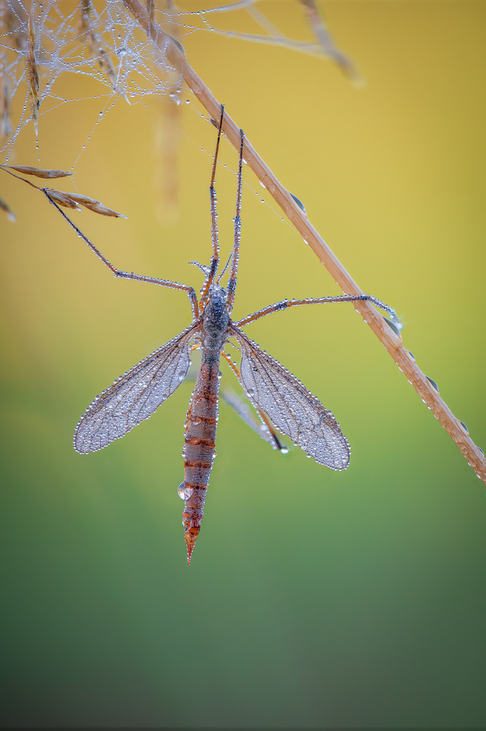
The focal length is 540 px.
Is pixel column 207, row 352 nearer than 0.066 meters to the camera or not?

yes

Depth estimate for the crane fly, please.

approx. 0.05 meters

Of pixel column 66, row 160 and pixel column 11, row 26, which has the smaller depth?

pixel column 11, row 26

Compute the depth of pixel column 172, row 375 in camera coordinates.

approx. 0.05 meters

